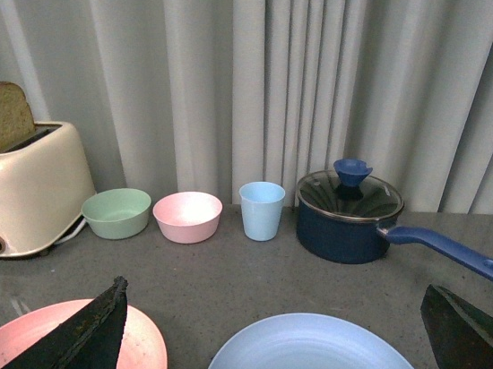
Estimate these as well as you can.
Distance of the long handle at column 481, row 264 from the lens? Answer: 40.8 cm
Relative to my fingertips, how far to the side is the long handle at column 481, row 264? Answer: 26.7 cm to the right
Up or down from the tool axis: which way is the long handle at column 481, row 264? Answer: down
